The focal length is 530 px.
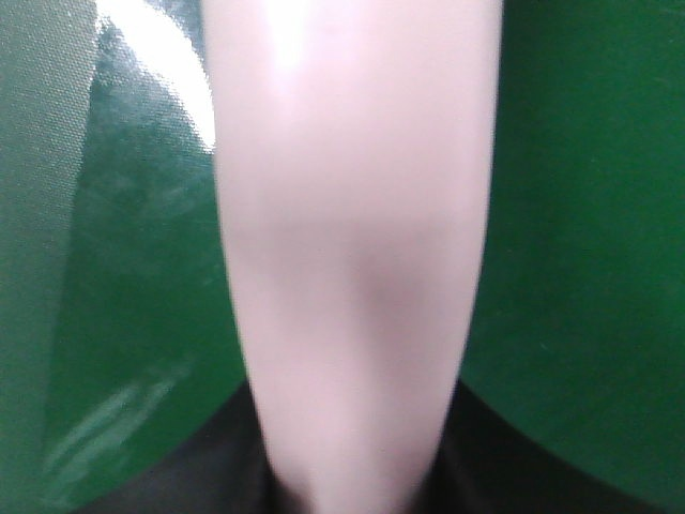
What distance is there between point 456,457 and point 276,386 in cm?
2.8

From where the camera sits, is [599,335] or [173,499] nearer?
[173,499]

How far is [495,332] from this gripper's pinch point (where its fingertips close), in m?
0.109

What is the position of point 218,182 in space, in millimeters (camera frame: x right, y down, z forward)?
(-19, -9, 83)

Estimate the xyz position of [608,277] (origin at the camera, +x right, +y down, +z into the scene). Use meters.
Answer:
(0.103, 0.015, 0.206)

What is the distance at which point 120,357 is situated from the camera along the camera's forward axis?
0.694ft

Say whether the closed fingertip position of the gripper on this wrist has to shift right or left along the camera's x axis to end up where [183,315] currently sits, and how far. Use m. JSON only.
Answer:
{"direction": "left", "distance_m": 0.062}

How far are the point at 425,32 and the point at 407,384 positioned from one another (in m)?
0.050

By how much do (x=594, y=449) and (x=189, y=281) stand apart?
0.584 ft

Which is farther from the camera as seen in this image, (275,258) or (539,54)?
(539,54)

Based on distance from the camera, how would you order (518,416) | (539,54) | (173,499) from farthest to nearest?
(518,416) → (539,54) → (173,499)

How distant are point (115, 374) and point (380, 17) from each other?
19.3cm

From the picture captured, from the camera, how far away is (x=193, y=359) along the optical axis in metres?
0.212

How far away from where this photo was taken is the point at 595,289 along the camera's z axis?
207 millimetres

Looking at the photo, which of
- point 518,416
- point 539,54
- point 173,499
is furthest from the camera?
point 518,416

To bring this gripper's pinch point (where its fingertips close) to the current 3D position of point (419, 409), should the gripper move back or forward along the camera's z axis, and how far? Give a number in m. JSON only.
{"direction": "back", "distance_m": 0.038}

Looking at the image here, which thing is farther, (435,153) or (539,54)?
(539,54)

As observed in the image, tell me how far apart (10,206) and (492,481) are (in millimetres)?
201

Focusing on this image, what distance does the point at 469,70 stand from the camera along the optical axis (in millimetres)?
74

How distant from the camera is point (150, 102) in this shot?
0.193m

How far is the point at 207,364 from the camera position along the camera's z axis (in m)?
0.213

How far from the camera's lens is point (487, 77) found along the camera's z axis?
0.079 m

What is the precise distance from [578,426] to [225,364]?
5.73 inches

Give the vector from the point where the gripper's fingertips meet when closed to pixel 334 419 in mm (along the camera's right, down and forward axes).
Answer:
(-1, -4, -43)

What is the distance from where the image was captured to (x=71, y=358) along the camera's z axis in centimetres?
21.1

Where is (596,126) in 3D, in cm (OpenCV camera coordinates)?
(9.3, -4.1, 19.6)

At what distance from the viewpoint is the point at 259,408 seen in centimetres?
8.5
